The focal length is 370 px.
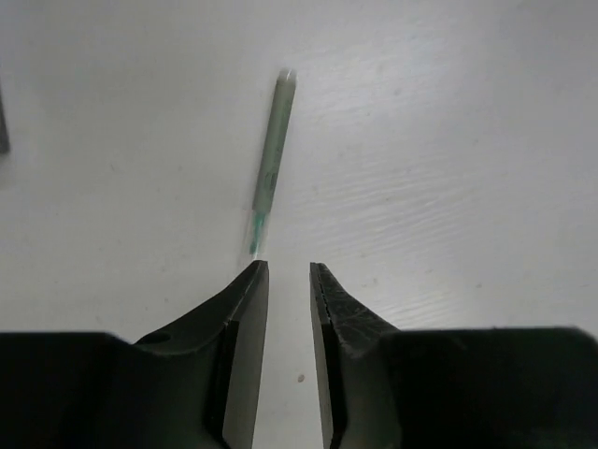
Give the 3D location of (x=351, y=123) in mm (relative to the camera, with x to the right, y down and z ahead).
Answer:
(30, -63, 216)

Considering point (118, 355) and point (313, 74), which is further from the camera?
point (313, 74)

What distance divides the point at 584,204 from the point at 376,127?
0.143m

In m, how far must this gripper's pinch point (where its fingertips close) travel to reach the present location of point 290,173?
0.085

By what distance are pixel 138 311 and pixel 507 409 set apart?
23.0cm

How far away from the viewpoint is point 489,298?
0.234 meters

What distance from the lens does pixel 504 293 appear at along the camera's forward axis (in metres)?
0.234

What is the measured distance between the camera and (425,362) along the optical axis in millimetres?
32

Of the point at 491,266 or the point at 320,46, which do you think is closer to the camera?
the point at 320,46

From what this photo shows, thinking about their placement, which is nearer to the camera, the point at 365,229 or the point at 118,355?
the point at 118,355

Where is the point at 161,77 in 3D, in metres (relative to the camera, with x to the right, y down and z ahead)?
(-0.080, -0.087, 0.208)

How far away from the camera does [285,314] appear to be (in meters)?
0.229

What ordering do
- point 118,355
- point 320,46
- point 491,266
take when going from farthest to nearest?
point 491,266, point 320,46, point 118,355

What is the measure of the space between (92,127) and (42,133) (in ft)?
0.094

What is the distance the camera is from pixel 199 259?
0.222 m

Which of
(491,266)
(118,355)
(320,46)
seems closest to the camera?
(118,355)

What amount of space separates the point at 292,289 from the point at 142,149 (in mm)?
122

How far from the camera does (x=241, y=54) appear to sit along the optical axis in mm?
208

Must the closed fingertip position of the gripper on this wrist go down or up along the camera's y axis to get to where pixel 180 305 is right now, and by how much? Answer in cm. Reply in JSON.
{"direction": "down", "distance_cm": 3.0}

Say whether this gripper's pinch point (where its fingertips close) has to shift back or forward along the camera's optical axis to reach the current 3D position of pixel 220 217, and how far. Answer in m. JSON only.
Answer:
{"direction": "forward", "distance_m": 0.070}

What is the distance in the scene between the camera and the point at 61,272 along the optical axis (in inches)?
8.64

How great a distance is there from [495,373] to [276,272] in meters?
0.197

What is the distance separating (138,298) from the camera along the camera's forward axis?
22.4 centimetres

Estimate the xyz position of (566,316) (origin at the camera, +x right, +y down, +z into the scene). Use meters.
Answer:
(0.174, 0.057, 0.238)

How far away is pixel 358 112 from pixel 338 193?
0.049 m

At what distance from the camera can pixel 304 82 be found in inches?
8.34

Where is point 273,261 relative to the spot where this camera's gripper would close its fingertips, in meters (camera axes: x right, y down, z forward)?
(-0.012, 0.003, 0.075)
